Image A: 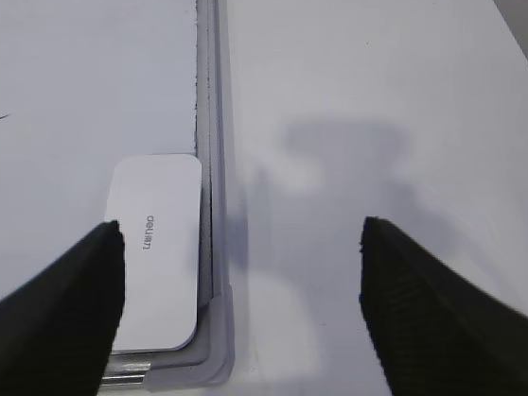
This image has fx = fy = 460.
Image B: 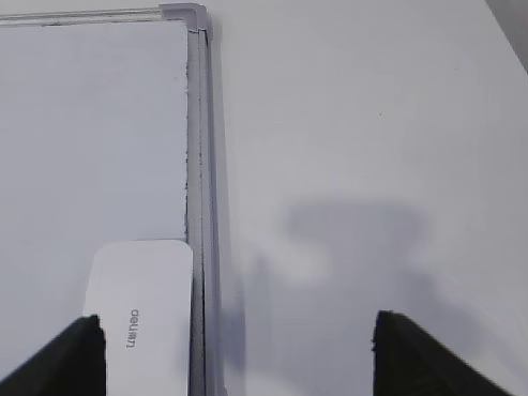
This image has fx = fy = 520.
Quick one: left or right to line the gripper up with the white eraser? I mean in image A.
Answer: left
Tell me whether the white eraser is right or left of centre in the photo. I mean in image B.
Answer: left
